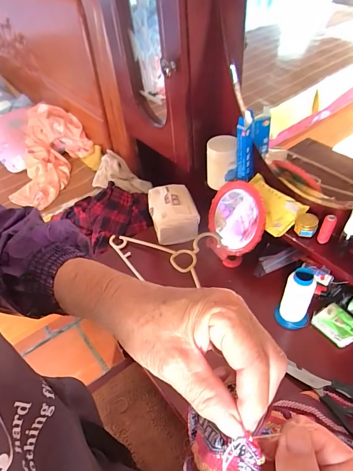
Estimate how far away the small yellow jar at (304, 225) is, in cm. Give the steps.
Opposite edges: (293, 225), (318, 225)
Physical span ≈ 4.6 cm
Span in the image = 318 − 293 = 25 px
Focal length ≈ 320 px
Depth = focal length × physical span ÷ span in the image = 320 × 4.6 ÷ 25 = 58.9 cm
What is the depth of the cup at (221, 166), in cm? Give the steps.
Opposite edges: (216, 136), (216, 191)
Physical span ≈ 11.9 cm
Span in the image = 191 − 136 = 55 px
Depth = focal length × physical span ÷ span in the image = 320 × 11.9 ÷ 55 = 69.2 cm
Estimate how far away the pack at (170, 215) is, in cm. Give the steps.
Opposite edges: (173, 184), (173, 245)
Physical span ≈ 14.3 cm
Span in the image = 245 − 184 = 61 px
Depth = focal length × physical span ÷ span in the image = 320 × 14.3 ÷ 61 = 75.0 cm
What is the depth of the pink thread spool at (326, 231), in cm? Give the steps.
Opposite edges: (333, 214), (320, 244)
Physical span ≈ 5.7 cm
Span in the image = √((333 − 320)² + (244 − 214)²) = 33 px
Depth = focal length × physical span ÷ span in the image = 320 × 5.7 ÷ 33 = 55.3 cm
